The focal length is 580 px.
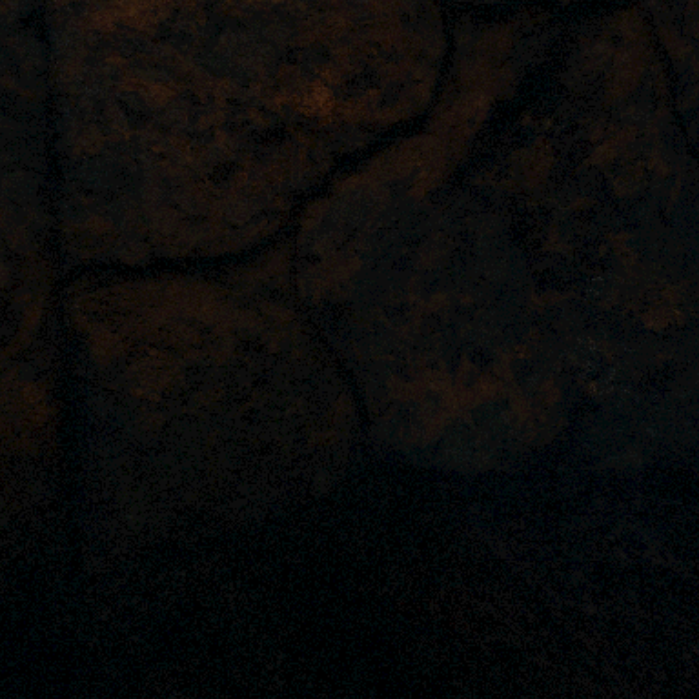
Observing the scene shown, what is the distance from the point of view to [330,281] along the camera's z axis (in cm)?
300

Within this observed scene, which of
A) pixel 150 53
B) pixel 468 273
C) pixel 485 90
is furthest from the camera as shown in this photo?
pixel 468 273

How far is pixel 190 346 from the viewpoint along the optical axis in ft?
8.26

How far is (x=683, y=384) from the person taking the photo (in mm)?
3447

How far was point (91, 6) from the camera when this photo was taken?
2205 mm

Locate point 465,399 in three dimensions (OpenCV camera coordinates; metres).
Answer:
(0.62, 0.26, 3.34)

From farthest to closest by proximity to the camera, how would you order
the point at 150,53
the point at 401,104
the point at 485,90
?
the point at 485,90
the point at 401,104
the point at 150,53

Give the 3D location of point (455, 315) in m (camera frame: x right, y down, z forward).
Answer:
(0.58, -0.20, 3.35)

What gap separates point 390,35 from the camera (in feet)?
8.16

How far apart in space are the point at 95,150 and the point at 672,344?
320 centimetres

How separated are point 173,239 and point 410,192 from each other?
1.27 meters

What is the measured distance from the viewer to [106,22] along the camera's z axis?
2.24 m

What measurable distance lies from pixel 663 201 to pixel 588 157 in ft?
1.79

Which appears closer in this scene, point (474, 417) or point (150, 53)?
point (150, 53)

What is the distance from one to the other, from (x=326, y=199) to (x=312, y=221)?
0.13 meters

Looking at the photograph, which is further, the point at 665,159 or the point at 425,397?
the point at 665,159

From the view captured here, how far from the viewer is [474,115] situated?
10.0 ft

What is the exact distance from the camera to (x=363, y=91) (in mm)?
2538

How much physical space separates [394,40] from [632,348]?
7.15ft

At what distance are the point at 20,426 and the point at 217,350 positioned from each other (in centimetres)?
86

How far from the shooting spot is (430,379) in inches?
128

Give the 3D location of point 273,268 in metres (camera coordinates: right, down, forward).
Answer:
(-0.38, -0.40, 2.83)

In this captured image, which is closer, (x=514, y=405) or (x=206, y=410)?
(x=206, y=410)
